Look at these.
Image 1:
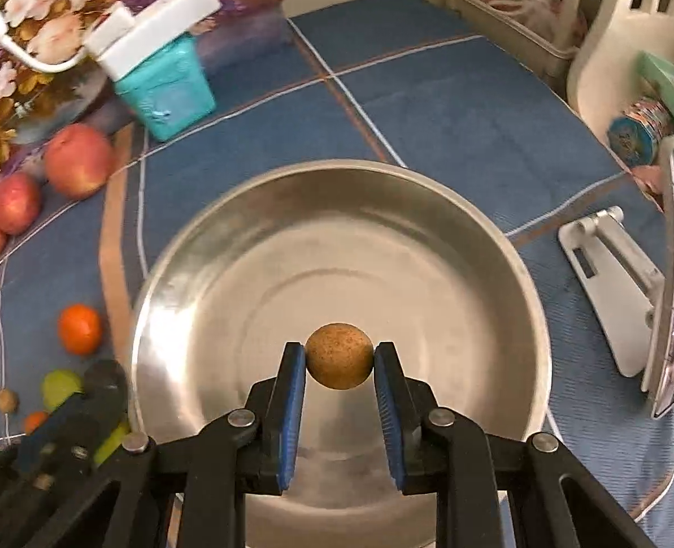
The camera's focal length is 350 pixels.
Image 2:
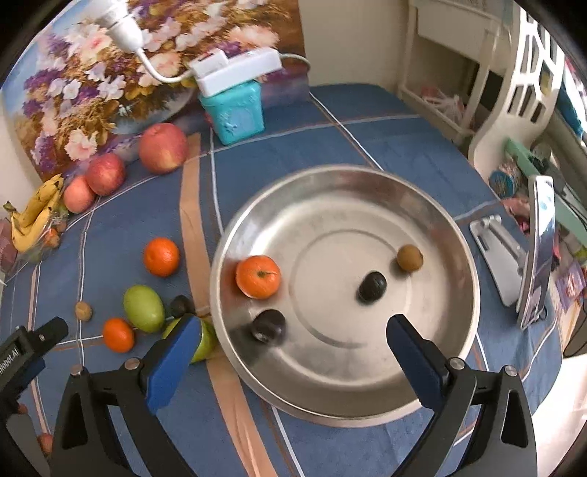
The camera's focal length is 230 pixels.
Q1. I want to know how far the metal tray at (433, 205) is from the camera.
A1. 19.2 cm

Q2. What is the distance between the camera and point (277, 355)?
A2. 17.1 cm

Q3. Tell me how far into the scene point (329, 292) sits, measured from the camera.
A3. 19.7 cm

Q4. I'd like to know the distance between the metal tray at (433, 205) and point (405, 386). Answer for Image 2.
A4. 17.0 cm

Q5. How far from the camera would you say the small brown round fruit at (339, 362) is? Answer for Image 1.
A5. 12.0 cm

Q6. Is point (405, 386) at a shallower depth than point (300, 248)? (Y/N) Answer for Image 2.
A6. Y

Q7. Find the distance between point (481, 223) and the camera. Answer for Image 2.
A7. 20.1 cm

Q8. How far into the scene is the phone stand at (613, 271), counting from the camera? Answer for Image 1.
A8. 18.1 cm

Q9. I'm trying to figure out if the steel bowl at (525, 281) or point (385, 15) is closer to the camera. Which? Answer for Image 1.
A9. the steel bowl at (525, 281)

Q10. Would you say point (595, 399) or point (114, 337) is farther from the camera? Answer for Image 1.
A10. point (114, 337)

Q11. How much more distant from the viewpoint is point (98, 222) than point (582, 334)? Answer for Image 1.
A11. 9.0 cm

